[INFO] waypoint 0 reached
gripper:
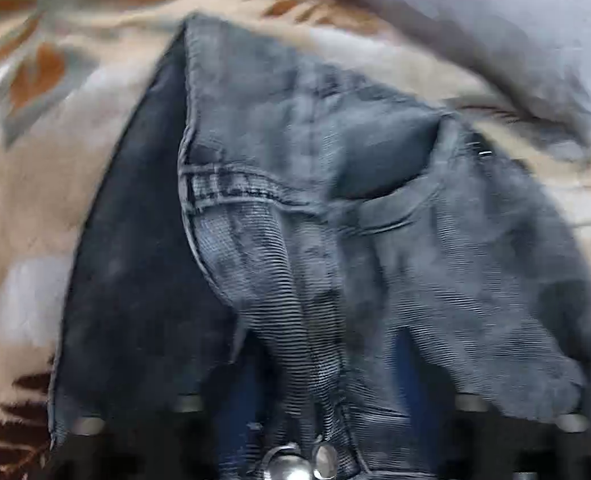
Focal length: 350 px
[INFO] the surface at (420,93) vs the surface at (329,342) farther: the surface at (420,93)
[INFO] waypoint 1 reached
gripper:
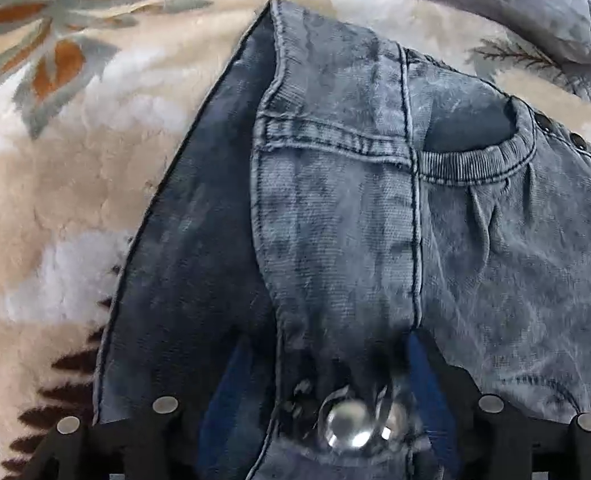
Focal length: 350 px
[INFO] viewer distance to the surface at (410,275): 11.7cm
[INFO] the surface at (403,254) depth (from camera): 11.8cm
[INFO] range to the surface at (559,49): 19.1cm
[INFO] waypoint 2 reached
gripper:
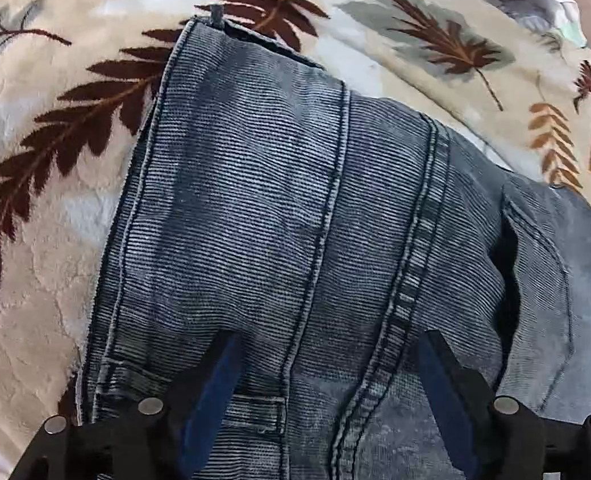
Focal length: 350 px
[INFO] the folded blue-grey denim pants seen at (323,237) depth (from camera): 11.5cm
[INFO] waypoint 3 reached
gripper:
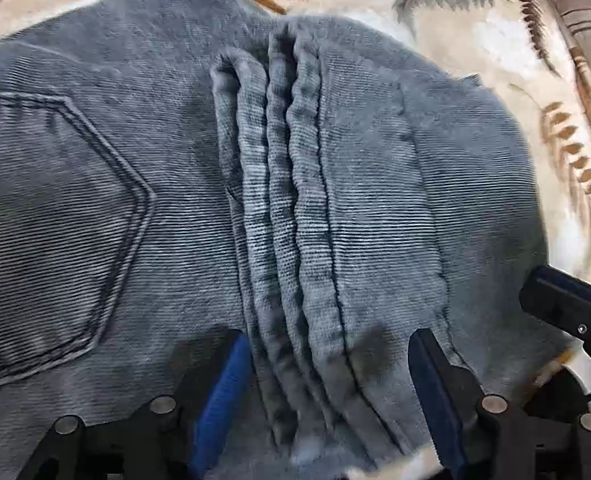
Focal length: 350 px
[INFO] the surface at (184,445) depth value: 6.7cm
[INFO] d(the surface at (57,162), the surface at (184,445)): 10.3cm
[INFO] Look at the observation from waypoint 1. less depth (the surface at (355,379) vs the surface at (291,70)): the surface at (355,379)
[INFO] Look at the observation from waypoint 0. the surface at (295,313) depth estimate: 10.9cm
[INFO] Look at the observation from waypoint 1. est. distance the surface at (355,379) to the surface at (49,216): 12.6cm
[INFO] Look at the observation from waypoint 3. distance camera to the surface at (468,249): 14.7cm
